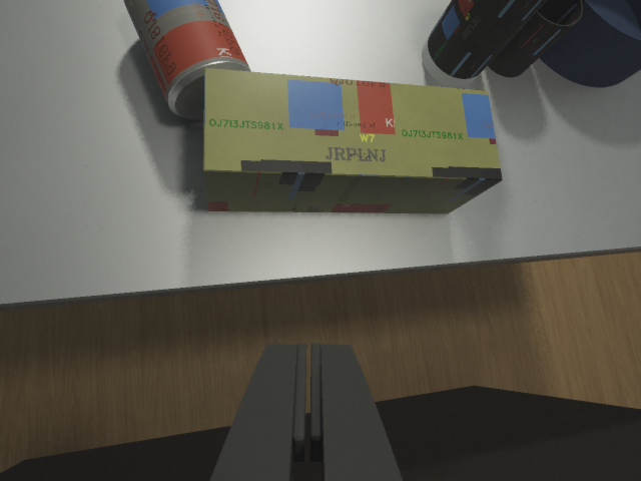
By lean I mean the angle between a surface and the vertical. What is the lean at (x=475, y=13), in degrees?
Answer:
0
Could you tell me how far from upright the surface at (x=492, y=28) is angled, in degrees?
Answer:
0
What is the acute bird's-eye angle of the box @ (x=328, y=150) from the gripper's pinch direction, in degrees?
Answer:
4
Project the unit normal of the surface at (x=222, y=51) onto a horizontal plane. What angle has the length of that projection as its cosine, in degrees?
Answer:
68
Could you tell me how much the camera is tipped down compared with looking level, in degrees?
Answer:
71
